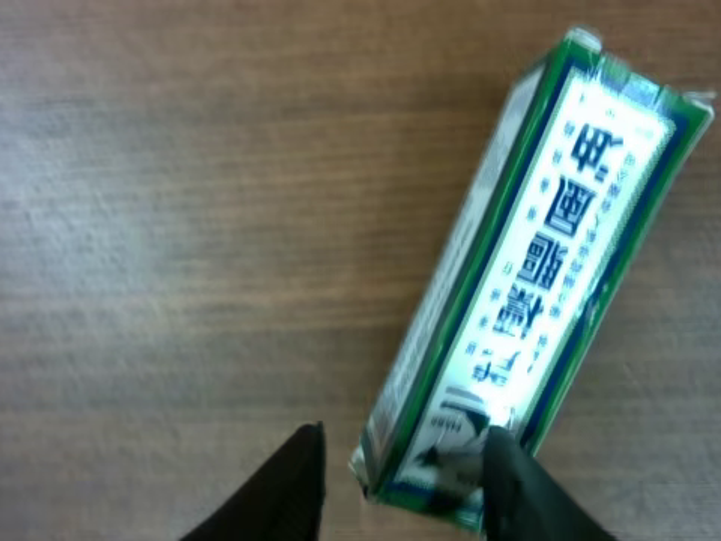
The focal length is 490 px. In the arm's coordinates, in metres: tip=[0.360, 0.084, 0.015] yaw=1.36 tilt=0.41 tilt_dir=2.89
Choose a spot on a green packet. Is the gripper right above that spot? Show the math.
Green packet: pixel (598, 129)
Going straight down, the gripper lands at: (401, 448)
Error right in the picture ≈ 0.035 m
Error up in the picture ≈ 0.061 m
Picture right, in the arm's axes = (cos(yaw), sin(yaw)) = (cos(1.36), sin(1.36)) = (0.209, 0.978)
Picture up, in the arm's axes = (-sin(yaw), cos(yaw)) = (-0.978, 0.209)
Move = error right · picture right + error up · picture up = 0.035 · (0.209, 0.978) + 0.061 · (-0.978, 0.209) = (-0.052, 0.047) m
Target = tip + move = (0.360, 0.084) + (-0.052, 0.047) = (0.308, 0.131) m
Length of the move = √((-0.052)² + 0.047²) = 0.070 m
Lined up (within 0.02 m)? 0.070 ≥ 0.02, so no
